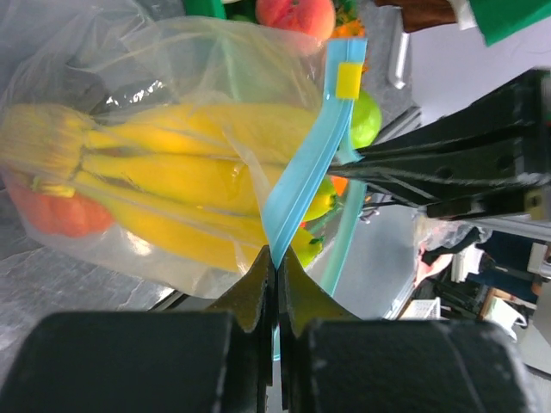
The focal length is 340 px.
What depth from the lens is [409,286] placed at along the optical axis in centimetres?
107.1

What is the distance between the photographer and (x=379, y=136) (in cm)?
72.1

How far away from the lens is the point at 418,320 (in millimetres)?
34

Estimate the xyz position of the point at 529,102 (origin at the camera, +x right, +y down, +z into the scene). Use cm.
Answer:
(12.4, -5.3, 16.7)

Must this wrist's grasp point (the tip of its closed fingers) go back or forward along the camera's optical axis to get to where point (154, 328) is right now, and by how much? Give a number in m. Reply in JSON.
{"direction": "back", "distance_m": 0.116}

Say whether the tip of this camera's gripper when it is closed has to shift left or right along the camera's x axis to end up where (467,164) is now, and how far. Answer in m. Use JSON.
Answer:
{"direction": "right", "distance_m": 0.106}

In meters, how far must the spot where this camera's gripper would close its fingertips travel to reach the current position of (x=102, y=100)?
0.23

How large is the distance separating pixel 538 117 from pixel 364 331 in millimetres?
189

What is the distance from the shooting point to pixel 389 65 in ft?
2.27

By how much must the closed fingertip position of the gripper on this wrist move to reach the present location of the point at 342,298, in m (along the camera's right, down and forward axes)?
(0.135, 0.176, 0.578)

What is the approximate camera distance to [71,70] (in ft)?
0.90

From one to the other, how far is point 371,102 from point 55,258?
348 mm

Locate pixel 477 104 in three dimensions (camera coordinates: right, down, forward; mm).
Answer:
(110, -58, 186)

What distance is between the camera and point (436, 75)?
31.32 inches

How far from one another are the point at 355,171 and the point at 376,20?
0.52m

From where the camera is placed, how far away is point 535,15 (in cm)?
45.1

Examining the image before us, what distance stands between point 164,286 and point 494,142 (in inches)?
13.56

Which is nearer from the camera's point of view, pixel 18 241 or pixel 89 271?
pixel 18 241

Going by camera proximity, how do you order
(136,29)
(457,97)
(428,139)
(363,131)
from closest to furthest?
(428,139) < (136,29) < (363,131) < (457,97)

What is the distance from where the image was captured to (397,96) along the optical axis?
0.75m

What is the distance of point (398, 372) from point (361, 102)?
0.37 metres

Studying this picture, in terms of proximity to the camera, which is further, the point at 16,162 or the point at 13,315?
the point at 13,315

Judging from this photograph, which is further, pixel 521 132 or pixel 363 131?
pixel 363 131

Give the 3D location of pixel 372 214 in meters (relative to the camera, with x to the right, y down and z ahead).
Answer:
(0.203, 0.015, 0.747)

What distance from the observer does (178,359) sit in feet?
0.10

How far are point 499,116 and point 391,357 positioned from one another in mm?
188

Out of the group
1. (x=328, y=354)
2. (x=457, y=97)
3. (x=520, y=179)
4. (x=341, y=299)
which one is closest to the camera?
(x=328, y=354)
